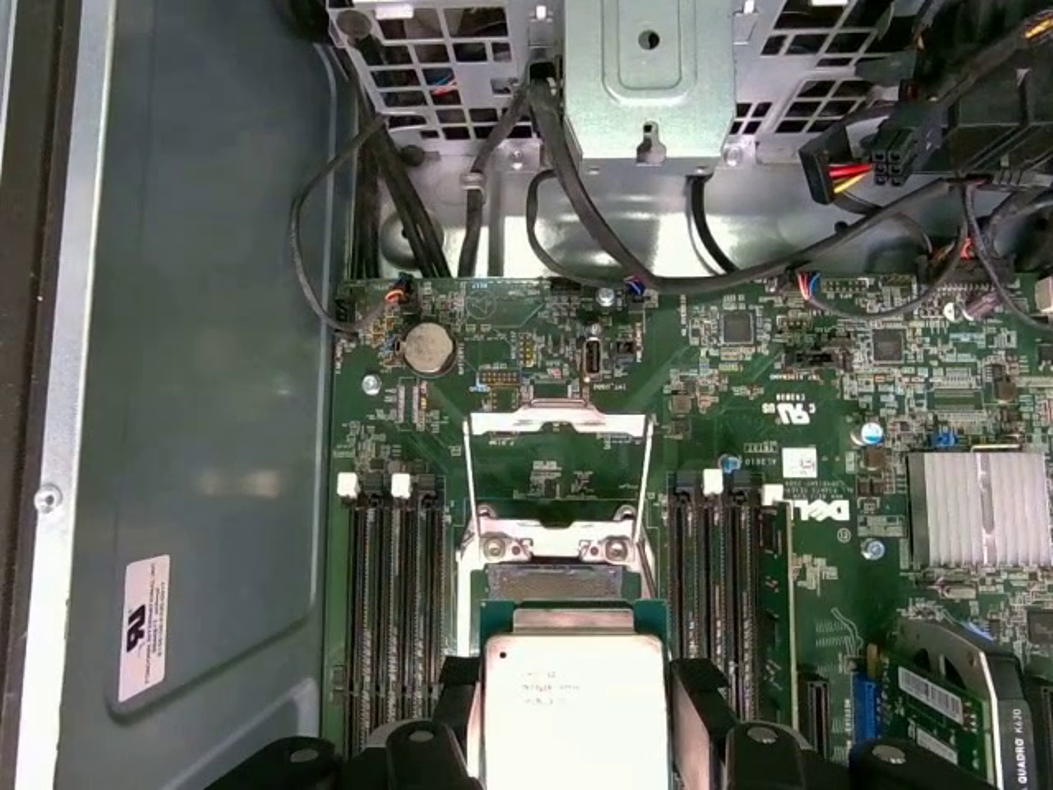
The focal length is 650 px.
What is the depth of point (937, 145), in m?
0.181
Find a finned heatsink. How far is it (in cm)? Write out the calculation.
Location: (979, 502)
Endpoints: (978, 453), (982, 566)
Span in the image = √((982 − 978)² + (566 − 453)²) = 113 px
Physical span ≈ 4.1 cm
Distance = focal length × physical span / span in the image = 650 × 4.1 / 113 = 23.6 cm
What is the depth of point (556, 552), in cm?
24.7
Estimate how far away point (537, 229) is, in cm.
28.1
